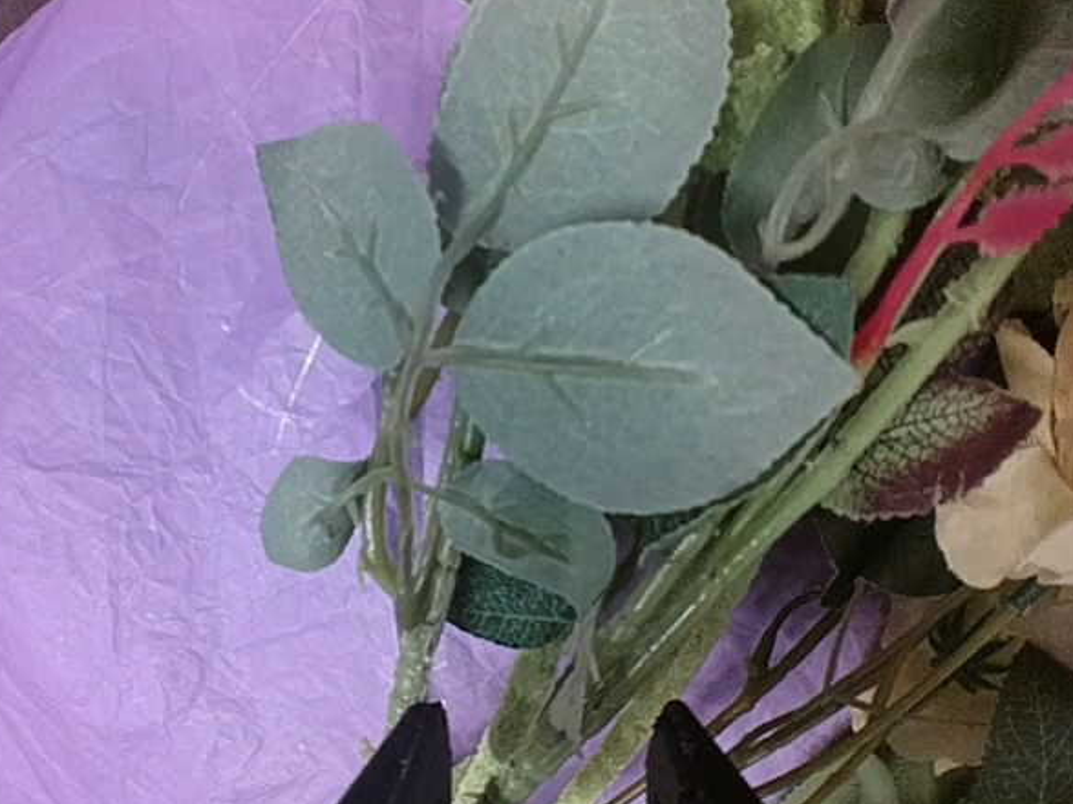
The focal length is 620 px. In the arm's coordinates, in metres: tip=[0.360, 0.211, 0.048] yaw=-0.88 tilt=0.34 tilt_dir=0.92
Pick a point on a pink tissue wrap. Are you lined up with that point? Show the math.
Pink tissue wrap: pixel (152, 686)
Going straight down, the gripper lands at: (547, 731)
Error right in the picture ≈ -0.110 m
Error up in the picture ≈ -0.023 m, ignoring height (the point only appears above the landing spot because of the viewpoint)
Picture right, in the arm's axes = (cos(yaw), sin(yaw)) = (cos(-0.88), sin(-0.88)) = (0.637, -0.771)
Picture up, in the arm's axes = (-sin(yaw), cos(yaw)) = (0.771, 0.637)
Move = error right × picture right + error up × picture up = -0.110 × (0.637, -0.771) + (-0.023) × (0.771, 0.637) = (-0.088, 0.070) m
Goal = tip + move = (0.360, 0.211) + (-0.088, 0.070) = (0.272, 0.281) m
Distance to move = √((-0.088)² + 0.070²) = 0.112 m
Lined up (within 0.02 m)? 0.112 ≥ 0.02, so no
